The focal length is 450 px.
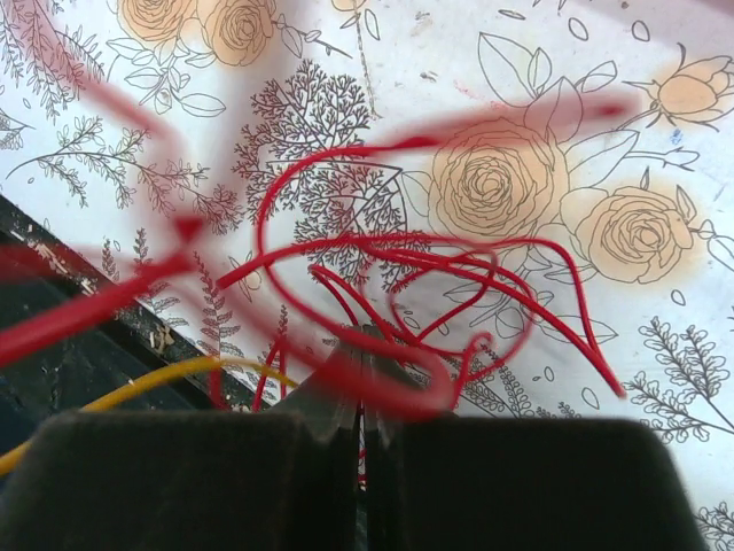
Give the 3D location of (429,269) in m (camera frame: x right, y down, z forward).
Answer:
(0.020, -0.004, 0.144)

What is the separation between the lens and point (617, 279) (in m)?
0.126

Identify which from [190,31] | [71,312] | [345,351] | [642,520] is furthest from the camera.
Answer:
[71,312]

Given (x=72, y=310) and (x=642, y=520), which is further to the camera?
(x=72, y=310)

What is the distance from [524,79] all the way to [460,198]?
3.8cm

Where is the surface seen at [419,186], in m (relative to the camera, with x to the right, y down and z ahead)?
(0.016, -0.030, 0.143)

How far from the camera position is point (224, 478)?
1.23 inches

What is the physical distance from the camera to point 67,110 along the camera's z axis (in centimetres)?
19.1

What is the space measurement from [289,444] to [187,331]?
0.160 m

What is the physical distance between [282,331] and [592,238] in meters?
0.106

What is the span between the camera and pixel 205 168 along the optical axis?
0.170 meters

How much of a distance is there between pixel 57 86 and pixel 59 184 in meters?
0.041

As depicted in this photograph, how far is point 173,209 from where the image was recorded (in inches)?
6.95

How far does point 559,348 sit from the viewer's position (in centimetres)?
13.3

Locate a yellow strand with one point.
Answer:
(149, 385)

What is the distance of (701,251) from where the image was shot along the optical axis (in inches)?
4.68

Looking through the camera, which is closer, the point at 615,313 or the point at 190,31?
the point at 615,313

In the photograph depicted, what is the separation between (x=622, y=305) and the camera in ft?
0.415
